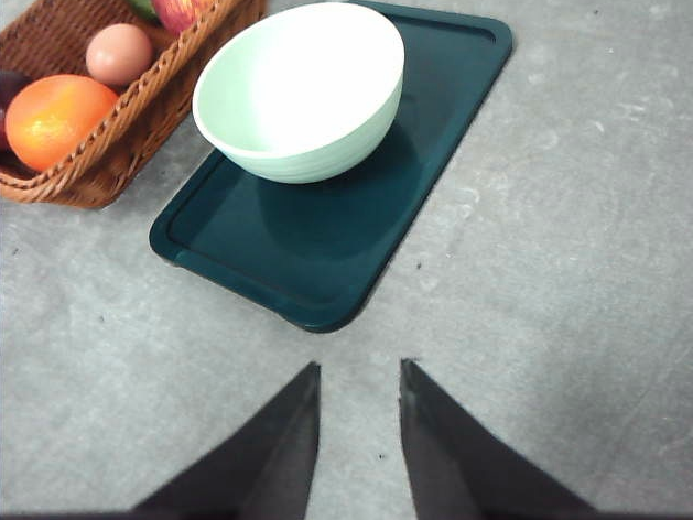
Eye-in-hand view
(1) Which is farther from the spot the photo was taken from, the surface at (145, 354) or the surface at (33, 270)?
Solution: Of the surface at (145, 354) and the surface at (33, 270), the camera is farther from the surface at (33, 270).
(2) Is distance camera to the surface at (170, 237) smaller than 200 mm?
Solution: Nope.
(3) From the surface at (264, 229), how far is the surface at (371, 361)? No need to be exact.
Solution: The actual distance between the surface at (264, 229) and the surface at (371, 361) is close to 116 mm.
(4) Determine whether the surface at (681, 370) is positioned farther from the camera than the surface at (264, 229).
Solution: Nope.
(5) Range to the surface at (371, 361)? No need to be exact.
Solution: The camera sees the surface at (371, 361) at a depth of 267 mm.
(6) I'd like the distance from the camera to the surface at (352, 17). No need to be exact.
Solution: Seen from the camera, the surface at (352, 17) lies at a depth of 326 mm.
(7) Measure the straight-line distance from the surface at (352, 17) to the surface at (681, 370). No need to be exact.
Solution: The real-world distance between the surface at (352, 17) and the surface at (681, 370) is approximately 277 mm.
